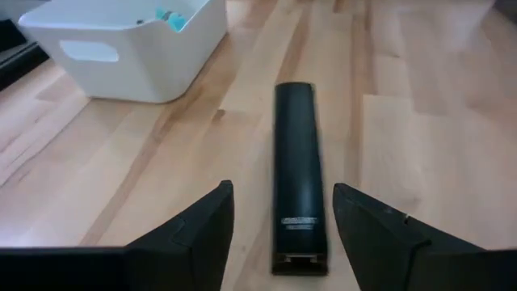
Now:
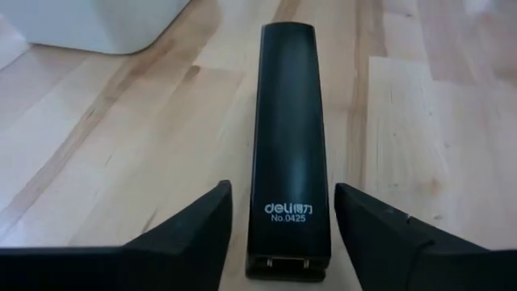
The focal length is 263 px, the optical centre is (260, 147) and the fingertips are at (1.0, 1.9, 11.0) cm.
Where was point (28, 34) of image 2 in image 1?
[88, 89]
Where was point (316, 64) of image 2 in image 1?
[314, 112]
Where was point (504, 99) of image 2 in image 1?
[475, 128]
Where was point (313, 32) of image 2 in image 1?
[312, 87]
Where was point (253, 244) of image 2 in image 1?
[275, 246]
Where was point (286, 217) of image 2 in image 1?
[298, 226]
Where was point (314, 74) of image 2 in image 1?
[314, 122]
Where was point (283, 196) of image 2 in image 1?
[295, 211]
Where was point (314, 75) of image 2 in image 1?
[314, 122]
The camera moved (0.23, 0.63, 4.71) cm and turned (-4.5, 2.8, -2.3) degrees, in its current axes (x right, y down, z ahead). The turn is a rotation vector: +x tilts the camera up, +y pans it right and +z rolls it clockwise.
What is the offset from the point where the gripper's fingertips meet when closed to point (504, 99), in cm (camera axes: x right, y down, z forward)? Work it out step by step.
In image 1: (475, 128)
Lens distortion: small
With the camera's turn undone = (475, 128) rotated by (4.5, -2.8, 2.3) degrees = (457, 116)
Parallax in x = 457 − 504 = -47 px
Pixels from centre = 457 − 260 = 197 px
Depth = (focal length × move right − pixels from centre × move ahead) / parallax = (263 × 0.23 − 197 × 4.71) / (-47) = (60.49 − 927.87) / (-47) = -867.38 / (-47) = 18.5 cm
Right of the camera ≈ 17.4 cm
Down from the camera ≈ -3.5 cm
From the fingertips = (right, down, depth) − fingertips = (17.4, -3.5, 18.5) − (1.0, 1.9, 11.0) = (16.4, -5.4, 7.5) cm
Is that point where the fingertips would close? no
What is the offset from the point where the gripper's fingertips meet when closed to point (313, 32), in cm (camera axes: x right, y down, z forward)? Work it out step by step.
In image 1: (312, 87)
Lens distortion: small
With the camera's turn undone = (312, 87) rotated by (4.5, -2.8, 2.3) degrees = (303, 67)
Parallax in y = 67 − 32 = 35 px
Pixels from centre = 67 − 147 = -80 px
Depth = (focal length × move down − pixels from centre × move ahead) / parallax = (263 × 0.63 − (-80) × 4.71) / 35 = (165.69 − (-376.8)) / 35 = 542.49 / 35 = 15.5 cm
Right of the camera = (x − centre x) × depth / focal length = (313 − 260) × 15.5 / 263 = 3.1 cm
Down from the camera = (y − centre y) × depth / focal length = (32 − 147) × 15.5 / 263 = -6.8 cm
From the fingertips = (right, down, depth) − fingertips = (3.1, -6.8, 15.5) − (1.0, 1.9, 11.0) = (2.1, -8.7, 4.5) cm
Is that point where the fingertips would close? no
